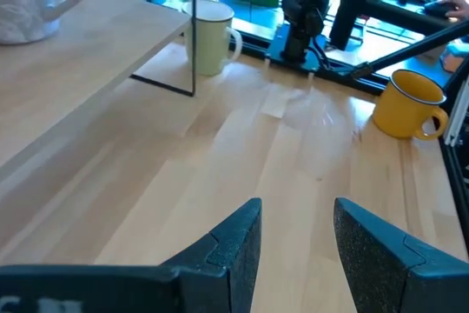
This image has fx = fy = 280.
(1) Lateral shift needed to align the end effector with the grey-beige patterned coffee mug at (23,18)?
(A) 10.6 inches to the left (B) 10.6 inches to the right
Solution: A
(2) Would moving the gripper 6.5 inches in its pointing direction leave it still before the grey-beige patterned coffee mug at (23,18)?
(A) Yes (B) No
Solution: A
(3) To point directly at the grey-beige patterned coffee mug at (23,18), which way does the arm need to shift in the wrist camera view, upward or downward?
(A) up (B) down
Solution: A
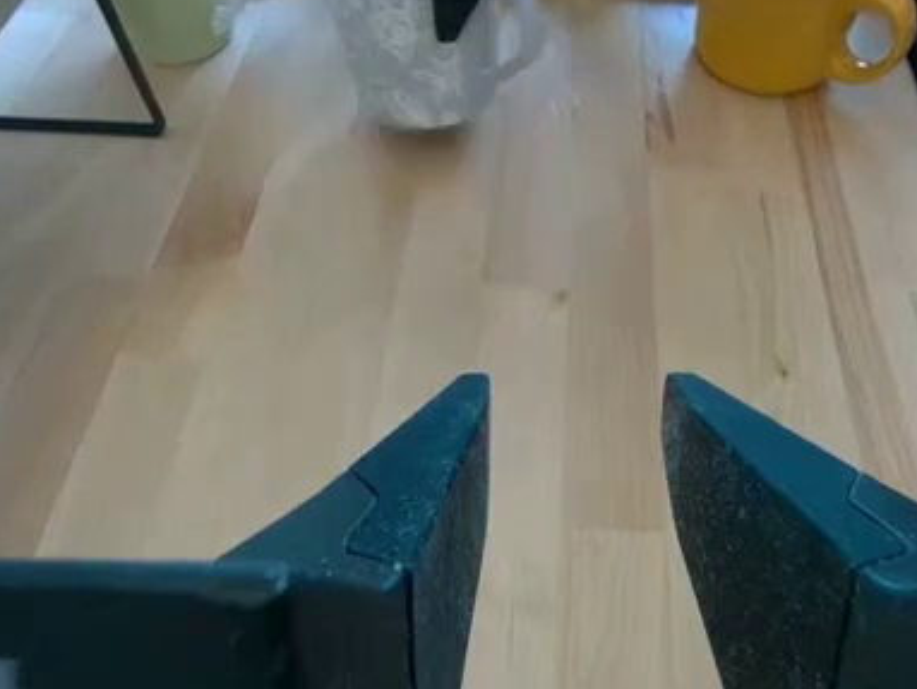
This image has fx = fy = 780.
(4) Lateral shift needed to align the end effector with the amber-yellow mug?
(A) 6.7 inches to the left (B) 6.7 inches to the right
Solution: B
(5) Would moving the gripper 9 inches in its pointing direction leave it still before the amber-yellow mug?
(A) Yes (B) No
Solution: A
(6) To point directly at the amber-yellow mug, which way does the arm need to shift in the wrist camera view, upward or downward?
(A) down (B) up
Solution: B
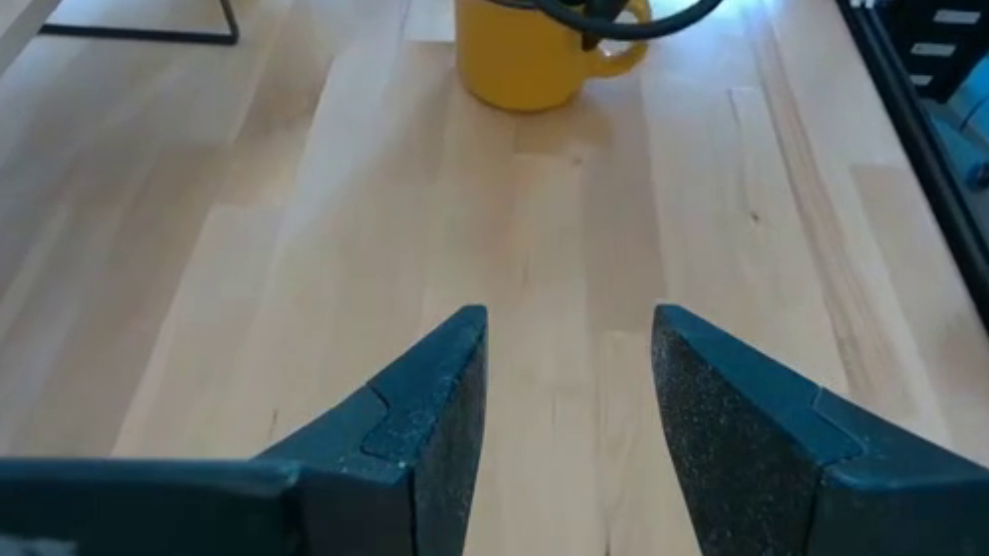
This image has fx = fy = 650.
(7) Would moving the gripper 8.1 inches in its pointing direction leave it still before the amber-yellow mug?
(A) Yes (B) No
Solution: A
